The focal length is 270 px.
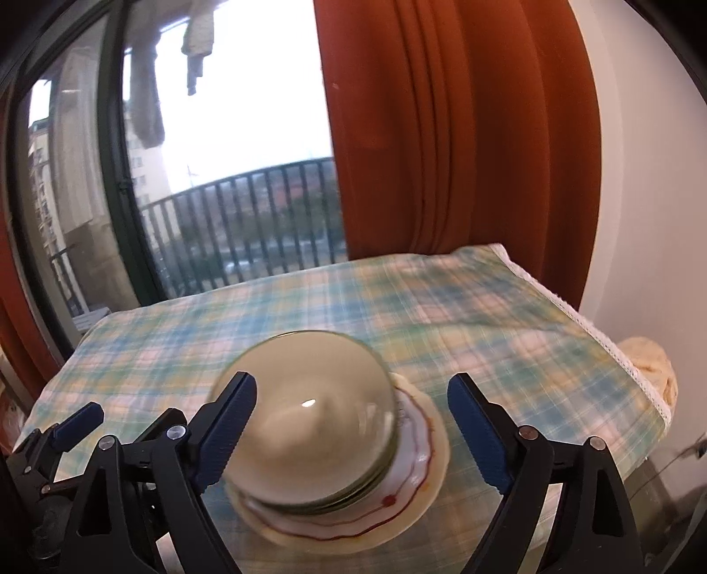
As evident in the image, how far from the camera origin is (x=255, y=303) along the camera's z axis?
0.542m

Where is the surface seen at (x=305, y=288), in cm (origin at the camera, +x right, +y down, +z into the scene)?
(-9.7, -2.9, 56.8)

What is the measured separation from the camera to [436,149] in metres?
0.463

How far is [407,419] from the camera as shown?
8.79 inches

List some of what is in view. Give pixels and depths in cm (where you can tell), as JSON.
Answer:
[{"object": "plaid tablecloth", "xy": [486, 318], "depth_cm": 41.1}, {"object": "clear glass bowl", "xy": [309, 411]}]

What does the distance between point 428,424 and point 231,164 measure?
2.459ft

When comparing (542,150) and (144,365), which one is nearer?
(144,365)

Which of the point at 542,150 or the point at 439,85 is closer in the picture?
the point at 439,85

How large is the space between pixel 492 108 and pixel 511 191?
7.99 inches

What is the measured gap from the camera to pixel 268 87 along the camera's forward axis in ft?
1.699

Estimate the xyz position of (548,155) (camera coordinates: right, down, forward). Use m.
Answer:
(0.445, -0.333, 0.428)

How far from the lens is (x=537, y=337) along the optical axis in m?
0.344

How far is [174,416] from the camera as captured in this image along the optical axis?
0.390ft

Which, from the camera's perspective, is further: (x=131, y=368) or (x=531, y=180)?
(x=531, y=180)

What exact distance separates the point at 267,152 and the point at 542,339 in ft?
2.444

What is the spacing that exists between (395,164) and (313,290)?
1.051 feet

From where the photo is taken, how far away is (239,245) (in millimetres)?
757

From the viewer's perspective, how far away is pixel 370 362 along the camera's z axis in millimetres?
172
